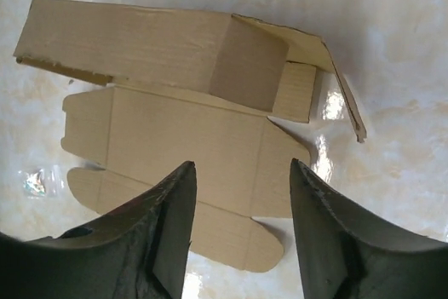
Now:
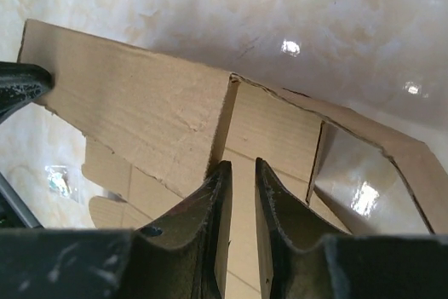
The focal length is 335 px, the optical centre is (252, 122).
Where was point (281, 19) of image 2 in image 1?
out of view
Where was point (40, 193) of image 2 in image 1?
[9, 208]
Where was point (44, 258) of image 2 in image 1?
on the gripper
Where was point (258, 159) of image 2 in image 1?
moved
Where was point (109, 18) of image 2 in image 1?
hidden
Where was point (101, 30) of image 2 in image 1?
hidden
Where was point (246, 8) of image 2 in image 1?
out of view
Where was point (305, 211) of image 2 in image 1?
on the gripper
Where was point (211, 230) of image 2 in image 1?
on the gripper
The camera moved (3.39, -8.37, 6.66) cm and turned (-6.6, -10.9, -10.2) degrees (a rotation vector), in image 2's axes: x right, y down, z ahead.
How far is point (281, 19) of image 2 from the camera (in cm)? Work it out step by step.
Match in image 1: out of view, so can't triangulate
Depth by eye ≈ 20.5 cm
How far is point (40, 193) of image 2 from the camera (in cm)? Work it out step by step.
Match in image 1: (9, 208)
Lens distortion: small
With the camera's turn undone = (9, 208) rotated by (6.6, 10.9, 10.2) degrees = (91, 128)
Disparity in y = 128 − 193 = -65 px
Pixels from centre = 128 − 122 = 6 px
Depth = (focal length × move down − pixels from centre × move ahead) / disparity = (335 × (-8.37) − 6 × 6.66) / (-65) = (-2803.95 − 39.96) / (-65) = -2843.91 / (-65) = 43.8 cm
